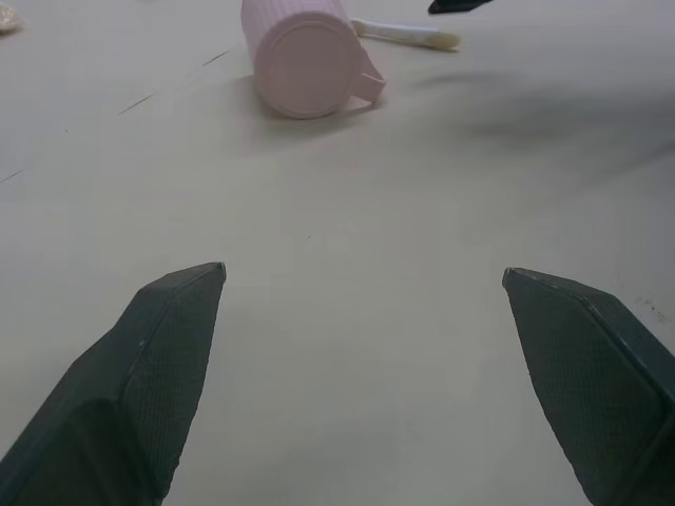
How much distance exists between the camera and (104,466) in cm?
5.7

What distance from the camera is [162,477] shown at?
0.066 metres

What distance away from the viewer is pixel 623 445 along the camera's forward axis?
6.3 centimetres

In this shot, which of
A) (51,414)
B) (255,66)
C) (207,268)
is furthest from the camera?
(255,66)

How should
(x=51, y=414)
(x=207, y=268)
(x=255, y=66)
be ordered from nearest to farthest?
(x=51, y=414), (x=207, y=268), (x=255, y=66)

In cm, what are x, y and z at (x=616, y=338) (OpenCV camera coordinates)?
(4.4, 1.3, 6.5)

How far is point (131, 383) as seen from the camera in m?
0.059

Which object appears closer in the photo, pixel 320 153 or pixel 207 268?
pixel 207 268

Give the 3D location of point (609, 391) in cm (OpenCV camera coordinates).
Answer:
(4.3, 2.2, 6.5)

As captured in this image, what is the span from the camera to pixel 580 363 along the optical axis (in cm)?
7.2

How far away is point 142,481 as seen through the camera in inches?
2.47

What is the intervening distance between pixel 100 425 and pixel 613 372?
76 millimetres

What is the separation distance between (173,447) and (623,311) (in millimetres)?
81

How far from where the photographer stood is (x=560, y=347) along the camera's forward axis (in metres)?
0.078

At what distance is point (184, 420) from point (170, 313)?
20 millimetres

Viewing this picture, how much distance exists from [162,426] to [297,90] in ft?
0.773

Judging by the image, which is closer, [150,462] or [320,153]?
[150,462]

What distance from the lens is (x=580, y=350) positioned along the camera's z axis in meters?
0.072

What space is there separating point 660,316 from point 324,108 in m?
0.214

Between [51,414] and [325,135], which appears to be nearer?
[51,414]

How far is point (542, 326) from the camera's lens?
85mm

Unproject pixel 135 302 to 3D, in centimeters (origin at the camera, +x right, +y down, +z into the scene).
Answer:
(-3.5, 0.8, 7.1)

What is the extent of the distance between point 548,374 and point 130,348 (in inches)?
3.00
